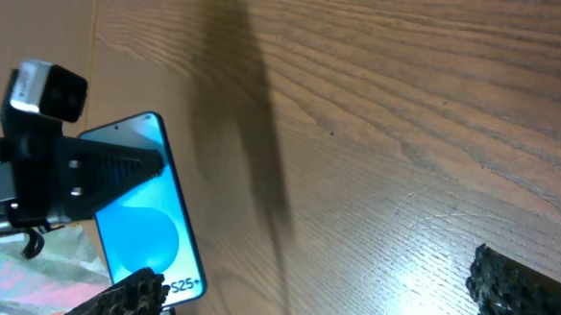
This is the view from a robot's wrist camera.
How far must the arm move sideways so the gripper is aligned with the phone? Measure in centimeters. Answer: Left by 12.8 cm
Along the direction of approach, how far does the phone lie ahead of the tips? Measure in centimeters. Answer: 14.2 cm
